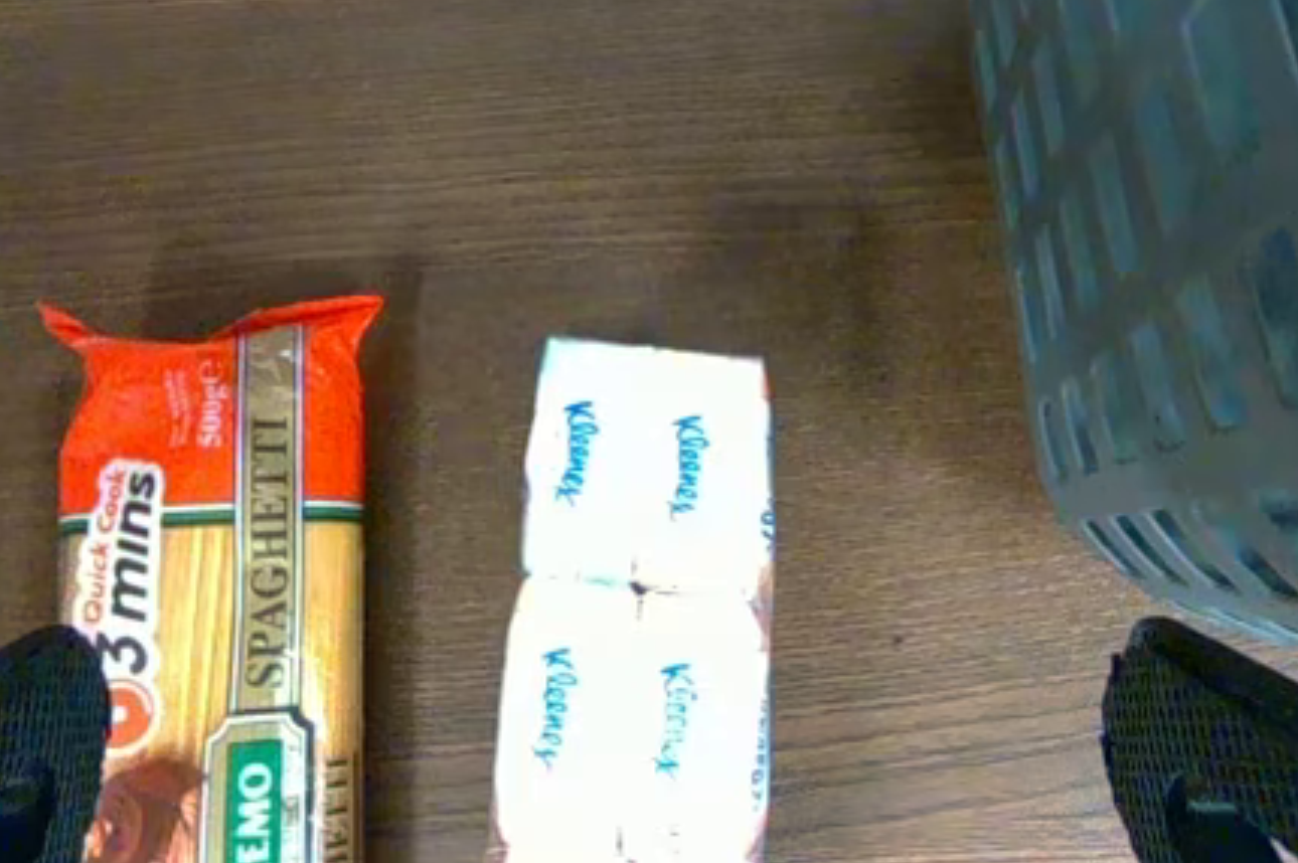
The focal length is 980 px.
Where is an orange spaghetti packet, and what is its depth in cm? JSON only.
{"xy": [224, 571], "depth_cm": 25.3}
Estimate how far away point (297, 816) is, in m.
0.241
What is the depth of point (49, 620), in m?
0.288
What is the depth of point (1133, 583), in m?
0.273
